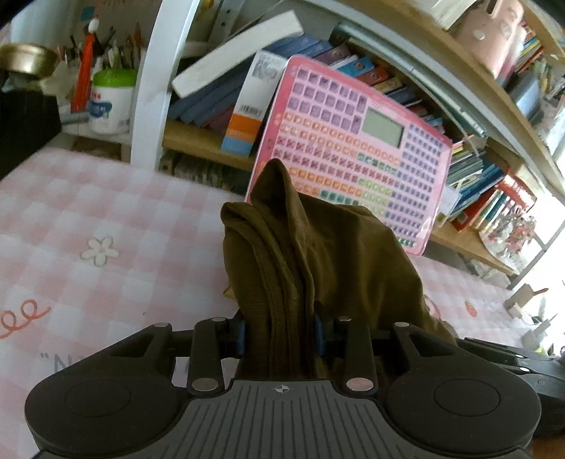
is the point at (377, 204) closer than 6 inches to the camera
(yes/no) no
Depth estimate for the point at (453, 235), please. Give it in inches. 18.9
In terms of distance from the camera, by what margin does the shelf at (198, 141) exceed the pink checked counter at (106, 219), in inches? 4.1
Tell me how far it is between the pink checked counter at (106, 219) and the shelf at (198, 141). Give it in inches. 6.6
Depth to the point at (439, 123), please. Give it in inches. 14.0
Give the depth of the point at (427, 192) relative to the camera. Give it in inches. 14.9
The point at (208, 221) and the point at (487, 127): which is further from the camera? point at (487, 127)
